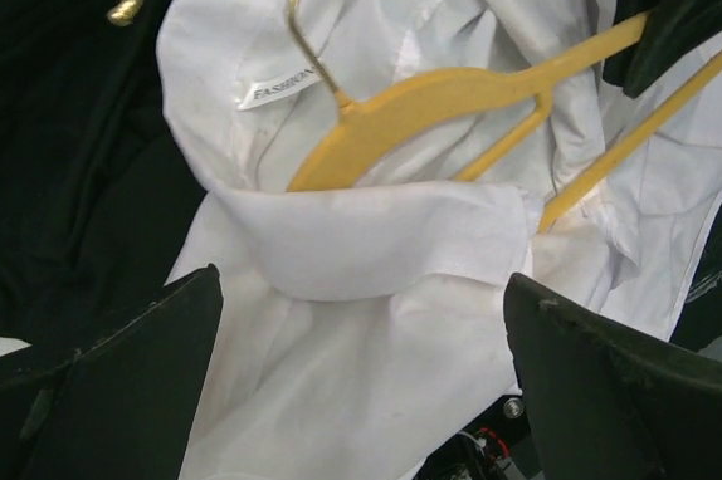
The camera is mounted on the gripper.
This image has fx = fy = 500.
Prompt: Does the end effector need a leftward or rightward shift to align with the black garment located at (88, 195)?
Response: Left

Prompt: What's the depth of the black garment located at (88, 195) in this frame?
Response: Roughly 23 centimeters

